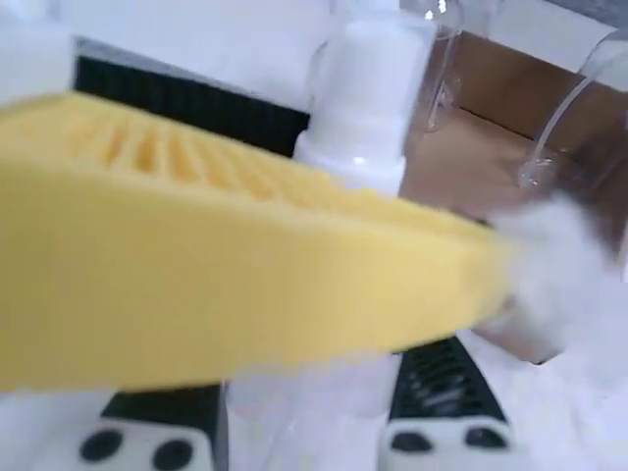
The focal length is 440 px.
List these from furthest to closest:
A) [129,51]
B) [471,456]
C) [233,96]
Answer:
1. [129,51]
2. [233,96]
3. [471,456]

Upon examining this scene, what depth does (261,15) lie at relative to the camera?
37.8 cm

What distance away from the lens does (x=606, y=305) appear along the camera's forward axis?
0.23m

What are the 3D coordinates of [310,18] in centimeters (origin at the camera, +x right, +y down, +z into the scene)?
(-1.1, -18.6, 37.9)

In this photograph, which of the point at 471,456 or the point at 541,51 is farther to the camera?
the point at 541,51

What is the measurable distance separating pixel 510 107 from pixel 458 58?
0.04 m

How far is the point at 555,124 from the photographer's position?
26.5 cm

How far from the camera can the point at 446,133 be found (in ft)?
0.95

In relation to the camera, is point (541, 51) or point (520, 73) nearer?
point (520, 73)

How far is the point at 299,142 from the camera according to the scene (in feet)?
0.30

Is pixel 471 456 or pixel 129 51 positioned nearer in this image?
pixel 471 456

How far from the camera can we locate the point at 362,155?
0.279 ft

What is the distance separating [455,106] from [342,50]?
0.776ft

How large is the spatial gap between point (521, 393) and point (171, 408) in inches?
6.69

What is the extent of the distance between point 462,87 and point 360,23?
23.1cm

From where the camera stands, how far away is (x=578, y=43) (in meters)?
0.37

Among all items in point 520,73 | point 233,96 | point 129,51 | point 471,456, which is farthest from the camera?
point 129,51

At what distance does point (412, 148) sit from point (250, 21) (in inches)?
7.69

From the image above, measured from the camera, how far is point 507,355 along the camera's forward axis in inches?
8.26

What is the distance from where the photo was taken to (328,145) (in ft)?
0.28

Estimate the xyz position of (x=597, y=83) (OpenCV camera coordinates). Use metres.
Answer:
(0.130, -0.072, 0.211)

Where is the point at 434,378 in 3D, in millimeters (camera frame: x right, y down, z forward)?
(23, 30, 92)

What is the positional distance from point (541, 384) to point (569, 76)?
6.52 inches
